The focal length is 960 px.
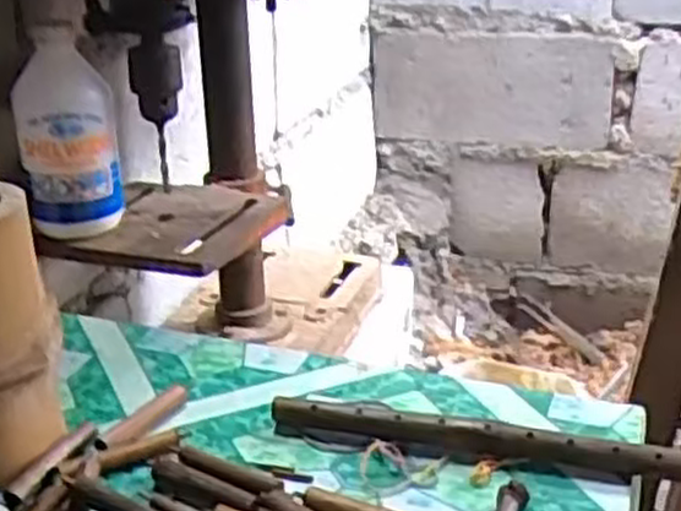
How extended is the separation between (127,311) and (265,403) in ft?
1.53

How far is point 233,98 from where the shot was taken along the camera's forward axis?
919mm

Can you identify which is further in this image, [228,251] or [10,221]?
[228,251]

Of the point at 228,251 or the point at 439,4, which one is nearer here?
the point at 228,251

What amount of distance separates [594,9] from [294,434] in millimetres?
1225

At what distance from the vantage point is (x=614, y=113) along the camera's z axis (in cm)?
155.9

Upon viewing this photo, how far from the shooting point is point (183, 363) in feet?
1.98

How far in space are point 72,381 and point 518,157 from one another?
3.805ft

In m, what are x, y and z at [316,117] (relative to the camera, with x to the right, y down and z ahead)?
(-0.036, -0.210, 1.456)

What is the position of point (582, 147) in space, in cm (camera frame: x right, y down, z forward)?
(40.3, -18.0, 158.4)

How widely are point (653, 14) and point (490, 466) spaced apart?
1256 mm

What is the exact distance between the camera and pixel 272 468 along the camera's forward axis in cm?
50.0

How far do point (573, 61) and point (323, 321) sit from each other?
2.597 ft

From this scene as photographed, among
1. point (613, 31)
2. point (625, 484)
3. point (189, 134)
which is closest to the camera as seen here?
point (625, 484)

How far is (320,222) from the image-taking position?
4.984 ft

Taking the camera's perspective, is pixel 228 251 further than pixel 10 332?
Yes

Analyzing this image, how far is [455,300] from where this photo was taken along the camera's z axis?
165.8 cm

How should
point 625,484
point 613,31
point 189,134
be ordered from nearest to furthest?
point 625,484, point 189,134, point 613,31

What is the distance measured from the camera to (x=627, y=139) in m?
1.56

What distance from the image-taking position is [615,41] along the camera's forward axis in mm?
1542

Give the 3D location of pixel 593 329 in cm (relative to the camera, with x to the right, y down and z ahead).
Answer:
(43.6, 12.7, 163.2)

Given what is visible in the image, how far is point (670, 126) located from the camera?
1544 millimetres

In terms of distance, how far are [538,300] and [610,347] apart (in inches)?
6.15
